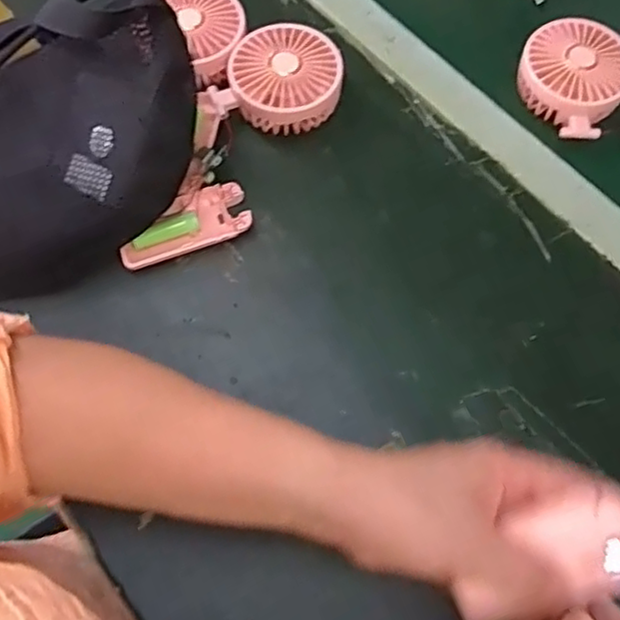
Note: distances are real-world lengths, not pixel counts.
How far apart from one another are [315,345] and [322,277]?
2.12 inches

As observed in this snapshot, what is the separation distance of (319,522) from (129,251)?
246 millimetres

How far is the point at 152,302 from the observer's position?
476 millimetres

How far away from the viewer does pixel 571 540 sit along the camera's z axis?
322mm

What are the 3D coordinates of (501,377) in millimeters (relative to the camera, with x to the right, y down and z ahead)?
(134, 45, 457)

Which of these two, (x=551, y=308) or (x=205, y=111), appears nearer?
(x=551, y=308)

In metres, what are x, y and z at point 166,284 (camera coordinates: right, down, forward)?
(-0.102, -0.021, 0.482)

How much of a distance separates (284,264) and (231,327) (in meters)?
0.062

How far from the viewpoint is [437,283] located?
482mm

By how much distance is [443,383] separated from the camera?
45.8 cm

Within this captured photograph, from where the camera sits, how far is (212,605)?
41.3 centimetres

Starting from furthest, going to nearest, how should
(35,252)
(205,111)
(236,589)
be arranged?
1. (205,111)
2. (35,252)
3. (236,589)

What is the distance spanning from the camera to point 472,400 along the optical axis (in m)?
0.452

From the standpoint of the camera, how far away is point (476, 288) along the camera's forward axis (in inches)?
18.87

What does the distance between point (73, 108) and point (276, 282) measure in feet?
0.599

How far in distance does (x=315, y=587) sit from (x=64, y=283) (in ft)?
0.870

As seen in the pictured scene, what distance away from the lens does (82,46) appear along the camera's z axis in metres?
0.432

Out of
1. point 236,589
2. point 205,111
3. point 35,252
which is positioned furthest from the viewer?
point 205,111

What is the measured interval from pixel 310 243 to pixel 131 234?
0.425ft

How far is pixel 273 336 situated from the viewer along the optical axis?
468 millimetres

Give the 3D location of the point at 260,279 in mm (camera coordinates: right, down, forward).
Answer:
(-35, -25, 487)
